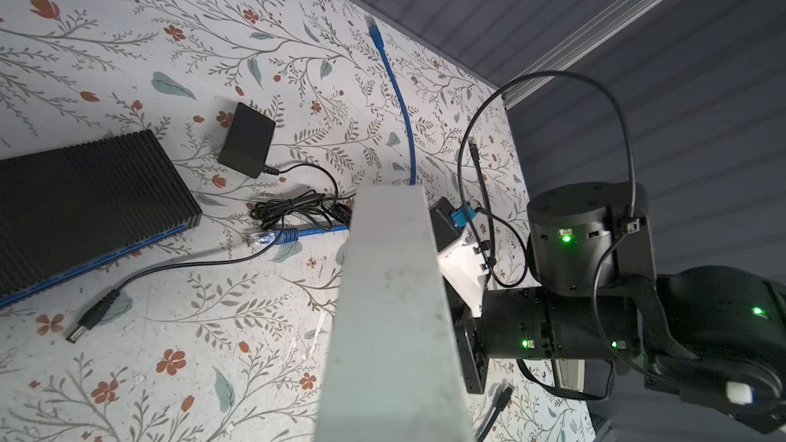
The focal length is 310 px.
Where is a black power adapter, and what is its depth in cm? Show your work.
Position in the image: (244, 151)
Opposite edges: (238, 170), (258, 113)
Apparent size = √((258 - 238)² + (170 - 113)²) = 60 px
Actual size ≈ 5.3 cm
Distance = focal length · actual size / apparent size = 310 · 5.3 / 60 = 27.4 cm
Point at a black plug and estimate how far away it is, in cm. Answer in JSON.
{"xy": [92, 316], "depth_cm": 19.3}
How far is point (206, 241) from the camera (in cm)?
25.0
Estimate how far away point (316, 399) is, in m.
0.272
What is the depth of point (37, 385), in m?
0.176
